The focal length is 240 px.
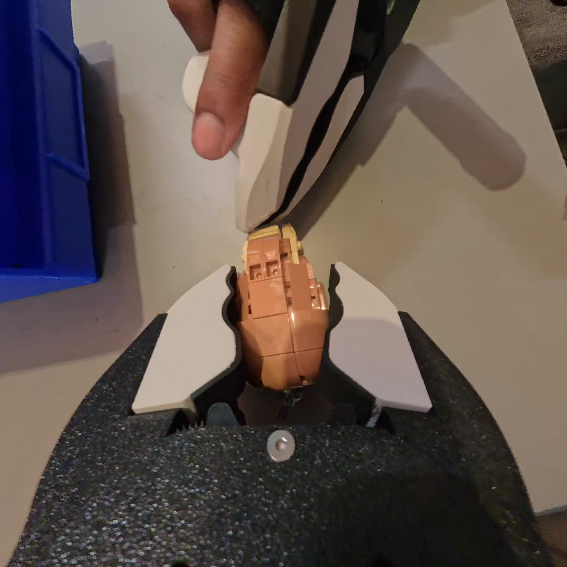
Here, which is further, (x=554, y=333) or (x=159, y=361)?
(x=554, y=333)

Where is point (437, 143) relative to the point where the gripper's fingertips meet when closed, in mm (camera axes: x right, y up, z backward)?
(102, 82, -12)

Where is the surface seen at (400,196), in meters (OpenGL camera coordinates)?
(0.076, 0.056, -0.154)

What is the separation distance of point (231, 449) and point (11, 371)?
0.200 meters

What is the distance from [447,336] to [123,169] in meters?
0.241

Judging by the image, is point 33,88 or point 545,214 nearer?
point 33,88

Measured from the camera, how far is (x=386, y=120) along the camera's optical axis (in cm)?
16.1

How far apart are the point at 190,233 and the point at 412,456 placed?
159mm

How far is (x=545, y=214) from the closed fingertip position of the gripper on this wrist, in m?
0.163

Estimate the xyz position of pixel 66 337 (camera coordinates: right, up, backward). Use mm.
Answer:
(-143, -35, -157)

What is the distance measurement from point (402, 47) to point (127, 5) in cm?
21.7

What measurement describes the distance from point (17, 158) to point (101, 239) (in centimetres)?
5.9

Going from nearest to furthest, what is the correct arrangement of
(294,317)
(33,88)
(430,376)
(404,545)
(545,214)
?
(404,545) → (430,376) → (294,317) → (33,88) → (545,214)

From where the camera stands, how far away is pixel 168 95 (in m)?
0.176

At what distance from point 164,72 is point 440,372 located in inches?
10.00

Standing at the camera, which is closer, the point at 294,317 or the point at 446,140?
the point at 294,317

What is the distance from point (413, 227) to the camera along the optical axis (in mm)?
150

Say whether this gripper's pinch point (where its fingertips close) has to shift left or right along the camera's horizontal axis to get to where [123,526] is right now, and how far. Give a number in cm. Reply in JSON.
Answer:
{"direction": "left", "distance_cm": 2.6}

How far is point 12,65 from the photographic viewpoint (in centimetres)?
11.9

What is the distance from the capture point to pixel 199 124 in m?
0.091

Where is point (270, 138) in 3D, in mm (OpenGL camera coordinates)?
(-5, 53, -86)

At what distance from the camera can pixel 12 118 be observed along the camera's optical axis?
0.114m

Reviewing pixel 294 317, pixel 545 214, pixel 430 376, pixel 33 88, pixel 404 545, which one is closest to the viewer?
pixel 404 545

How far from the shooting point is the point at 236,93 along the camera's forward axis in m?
0.086

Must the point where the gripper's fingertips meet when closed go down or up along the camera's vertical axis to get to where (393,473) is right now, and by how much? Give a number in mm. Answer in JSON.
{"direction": "down", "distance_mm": 46}

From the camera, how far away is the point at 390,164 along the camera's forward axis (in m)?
0.157

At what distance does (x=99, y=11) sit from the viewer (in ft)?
0.625
